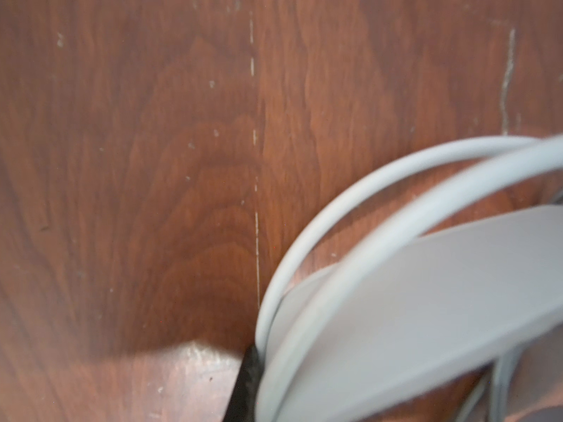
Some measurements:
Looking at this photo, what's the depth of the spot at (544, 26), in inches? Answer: 3.8 in
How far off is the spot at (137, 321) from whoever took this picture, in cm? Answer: 8.1 cm
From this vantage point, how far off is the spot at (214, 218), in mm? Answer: 80 mm
